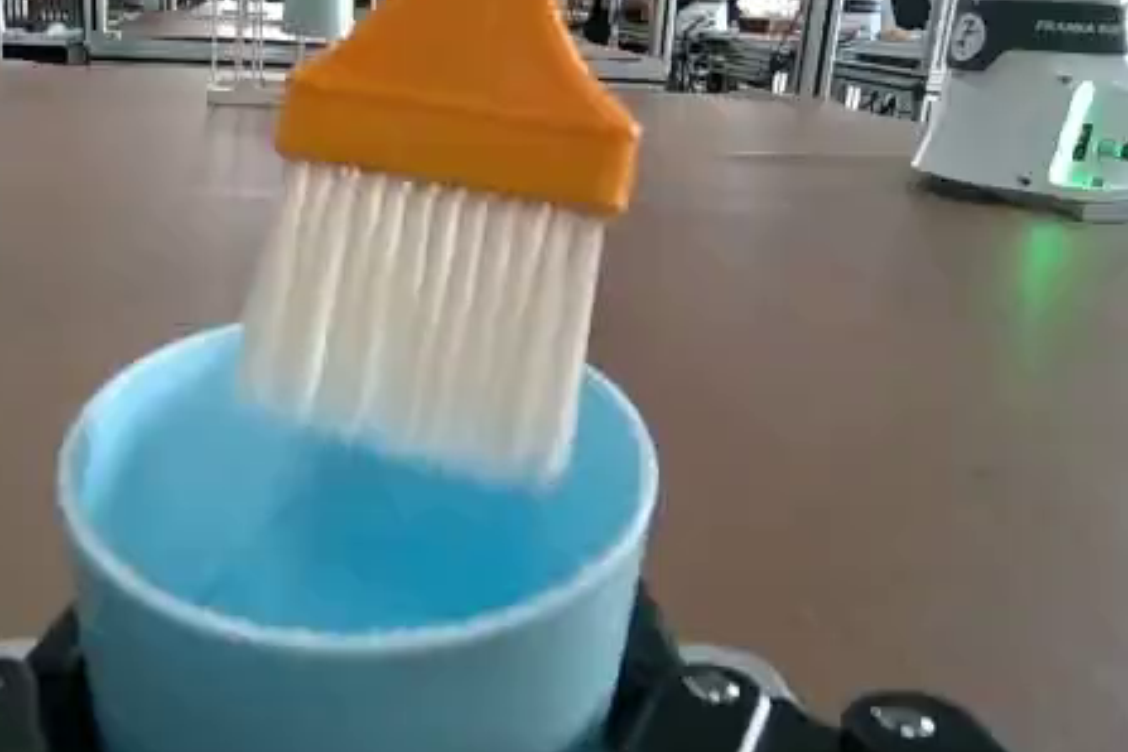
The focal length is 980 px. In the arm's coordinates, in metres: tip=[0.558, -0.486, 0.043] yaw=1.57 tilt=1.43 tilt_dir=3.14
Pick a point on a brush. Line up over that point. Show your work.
Brush: pixel (465, 66)
Going straight down, the gripper lands at: (379, 573)
Gap right in the image ~ 0.009 m
Gap up in the image ~ -0.028 m (measured parallel to the ground, though from here the point appears above the landing spot)
Image right, in the arm's axes = (cos(yaw), sin(yaw)) = (cos(1.57), sin(1.57)) = (0.001, 1.000)
Image up, in the arm's axes = (-sin(yaw), cos(yaw)) = (-1.000, 0.001)
Move = gap right * image right + gap up * image up = 0.009 * (0.001, 1.000) + (-0.028) * (-1.000, 0.001) = (0.028, 0.009) m
Goal = tip + move = (0.558, -0.486) + (0.028, 0.009) = (0.586, -0.477) m
Length of the move = sqrt(0.028**2 + 0.009**2) = 0.029 m
Already lined up (within 0.02 m)? 0.029 >= 0.02, so no
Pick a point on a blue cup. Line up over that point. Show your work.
Blue cup: pixel (352, 697)
Going straight down, the gripper lands at: (379, 573)
Gap right in the image ~ 0.001 m
Gap up in the image ~ -0.062 m
Image right, in the arm's axes = (cos(yaw), sin(yaw)) = (cos(1.57), sin(1.57)) = (0.001, 1.000)
Image up, in the arm's axes = (-sin(yaw), cos(yaw)) = (-1.000, 0.001)
Move = gap right * image right + gap up * image up = 0.001 * (0.001, 1.000) + (-0.062) * (-1.000, 0.001) = (0.062, 0.001) m
Goal = tip + move = (0.558, -0.486) + (0.062, 0.001) = (0.620, -0.485) m
Length of the move = sqrt(0.062**2 + 0.001**2) = 0.062 m
Already lined up (within 0.02 m)? 0.062 >= 0.02, so no
